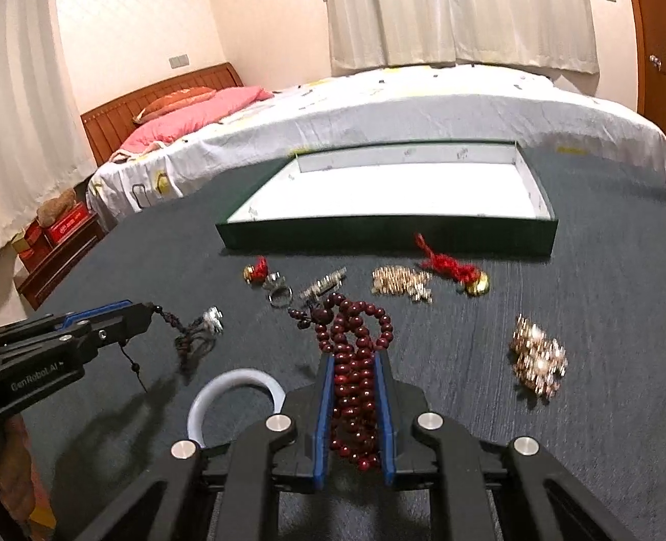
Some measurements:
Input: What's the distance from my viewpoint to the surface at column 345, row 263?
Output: 10.5 inches
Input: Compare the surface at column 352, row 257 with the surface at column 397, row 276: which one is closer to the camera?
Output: the surface at column 397, row 276
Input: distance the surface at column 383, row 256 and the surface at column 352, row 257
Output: 1.1 inches
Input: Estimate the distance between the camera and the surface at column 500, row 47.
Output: 49.4 inches
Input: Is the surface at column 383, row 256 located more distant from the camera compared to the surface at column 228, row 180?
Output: no
